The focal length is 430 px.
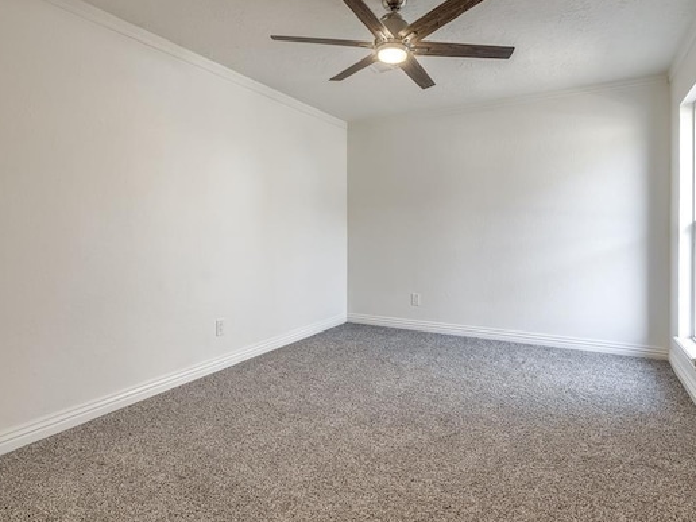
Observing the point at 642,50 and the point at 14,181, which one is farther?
the point at 642,50

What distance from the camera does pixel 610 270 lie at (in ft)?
12.5

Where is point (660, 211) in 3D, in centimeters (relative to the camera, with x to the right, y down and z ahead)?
(264, -42, 360)

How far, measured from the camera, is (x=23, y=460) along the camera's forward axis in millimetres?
2116

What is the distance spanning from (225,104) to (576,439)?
128 inches

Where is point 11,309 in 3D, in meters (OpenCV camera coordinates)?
(-1.66, 0.24, 2.18)

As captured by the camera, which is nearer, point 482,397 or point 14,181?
point 14,181

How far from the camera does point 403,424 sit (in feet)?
8.15

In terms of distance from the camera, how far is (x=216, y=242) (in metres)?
3.38

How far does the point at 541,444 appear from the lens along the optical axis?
2240 mm

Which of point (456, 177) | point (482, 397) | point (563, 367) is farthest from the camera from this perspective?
point (456, 177)

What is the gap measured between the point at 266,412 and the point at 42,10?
2.51 metres

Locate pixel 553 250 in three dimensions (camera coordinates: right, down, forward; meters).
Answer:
(1.93, -0.11, 4.04)

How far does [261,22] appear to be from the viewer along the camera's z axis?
256cm

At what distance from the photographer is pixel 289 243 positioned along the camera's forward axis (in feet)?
13.7

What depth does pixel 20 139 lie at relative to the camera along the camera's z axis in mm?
2172

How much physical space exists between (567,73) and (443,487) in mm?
3241

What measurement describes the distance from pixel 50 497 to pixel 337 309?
3.35m

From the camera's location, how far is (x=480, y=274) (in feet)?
14.3

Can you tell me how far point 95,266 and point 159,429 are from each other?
996 millimetres

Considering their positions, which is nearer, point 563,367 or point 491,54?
point 491,54

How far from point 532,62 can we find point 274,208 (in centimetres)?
244

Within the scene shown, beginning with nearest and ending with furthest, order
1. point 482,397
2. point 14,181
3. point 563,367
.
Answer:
point 14,181 < point 482,397 < point 563,367
